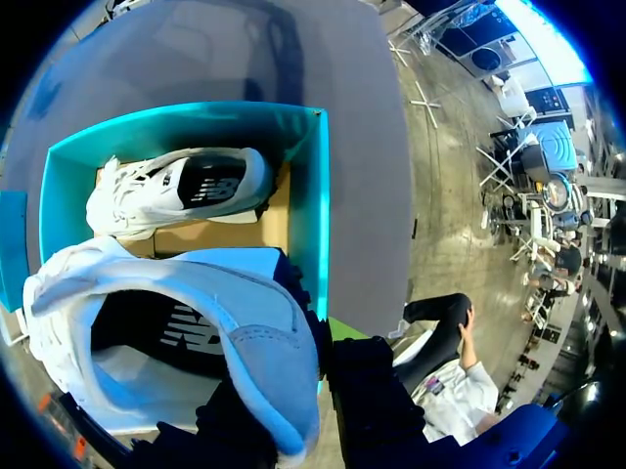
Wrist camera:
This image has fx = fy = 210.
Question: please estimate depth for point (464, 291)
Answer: about 161.9 centimeters

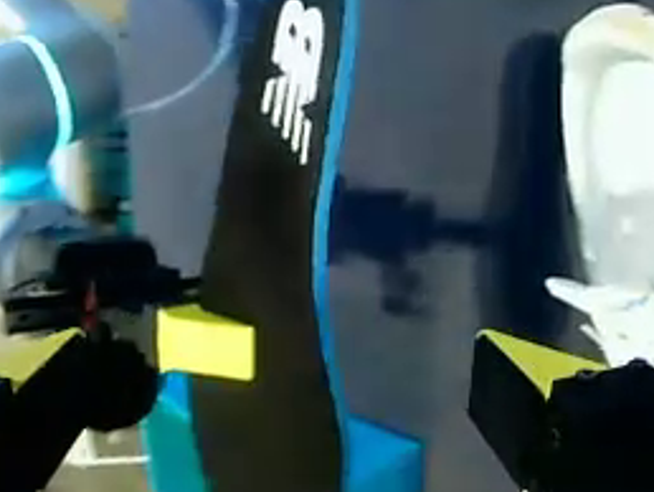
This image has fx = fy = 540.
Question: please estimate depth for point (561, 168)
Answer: about 36.9 centimeters

